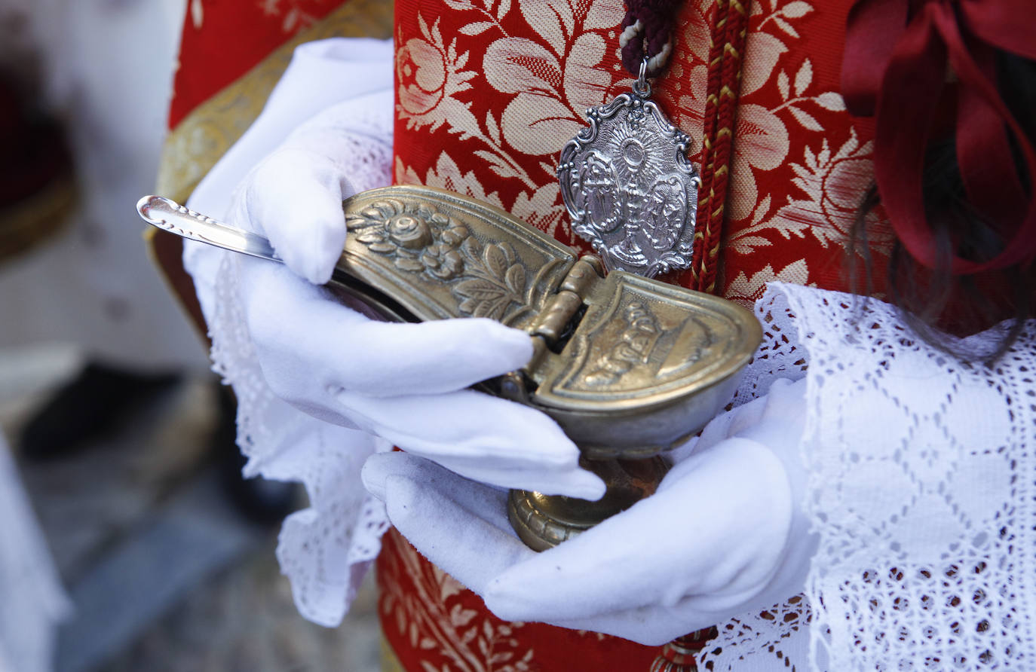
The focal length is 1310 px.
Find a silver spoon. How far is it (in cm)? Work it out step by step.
Pixel: (202, 228)
Opposite edges: (137, 204), (283, 260)
Size in the image = sqrt((283 - 137)^2 + (260 - 204)^2) = 156 px
Actual size: about 6.2 cm
Depth = focal length * actual size / size in the image = 1310 * 6.2 / 156 = 52.1 cm
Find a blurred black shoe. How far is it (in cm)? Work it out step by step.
Pixel: (89, 409)
Opposite edges: (21, 447), (174, 374)
Size in the image = sqrt((174 - 21)^2 + (447 - 374)^2) = 170 px
Actual size: about 18.6 cm
Depth = focal length * actual size / size in the image = 1310 * 18.6 / 170 = 143.3 cm
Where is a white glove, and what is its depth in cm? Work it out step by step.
Pixel: (636, 549)
Opposite edges: (421, 552), (804, 517)
Size in the image = sqrt((804 - 421)^2 + (552 - 517)^2) = 385 px
Actual size: about 14.2 cm
Depth = focal length * actual size / size in the image = 1310 * 14.2 / 385 = 48.3 cm
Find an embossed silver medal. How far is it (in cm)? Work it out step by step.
Pixel: (632, 184)
Opposite edges: (615, 99), (648, 276)
Size in the image = sqrt((648 - 615)^2 + (276 - 99)^2) = 180 px
Actual size: about 7.2 cm
Depth = focal length * actual size / size in the image = 1310 * 7.2 / 180 = 52.4 cm
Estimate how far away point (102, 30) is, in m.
1.167
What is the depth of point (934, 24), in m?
0.433
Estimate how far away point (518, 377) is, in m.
0.471
